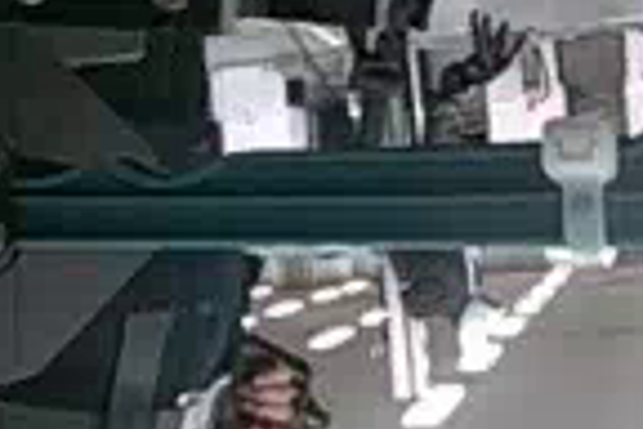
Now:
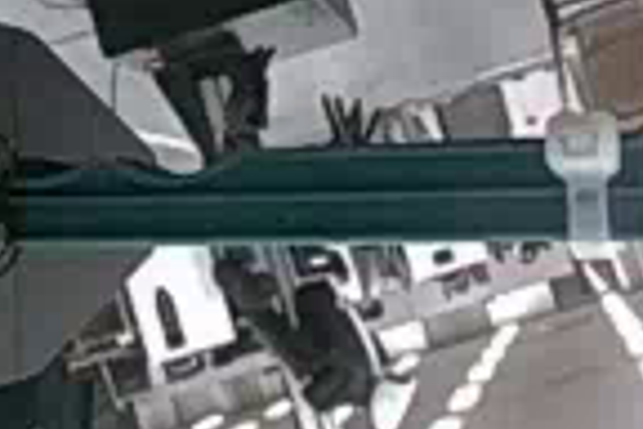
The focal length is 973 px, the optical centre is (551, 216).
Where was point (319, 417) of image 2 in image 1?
[408, 323]
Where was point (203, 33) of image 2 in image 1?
out of view
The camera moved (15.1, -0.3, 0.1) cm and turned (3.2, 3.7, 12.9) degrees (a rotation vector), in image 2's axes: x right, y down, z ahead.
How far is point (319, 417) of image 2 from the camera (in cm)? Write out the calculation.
Match in image 1: (408, 323)
Lens distortion: small
Without the rotation = (408, 323) rotated by (-3.2, -3.7, -12.9) degrees = (376, 416)
Shift in x = 376 - 319 = 57 px
Pixels from centre = 376 - 551 = -175 px
Depth = (focal length * move right - pixels from centre * move ahead) / shift = (973 * 15.1 - (-175) * 0.1) / 57 = (14692.3 - (-17.5)) / 57 = 14709.8 / 57 = 258.1 cm
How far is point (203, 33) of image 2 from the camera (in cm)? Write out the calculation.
Match in image 1: out of view, so can't triangulate
Depth ~ 246.7 cm
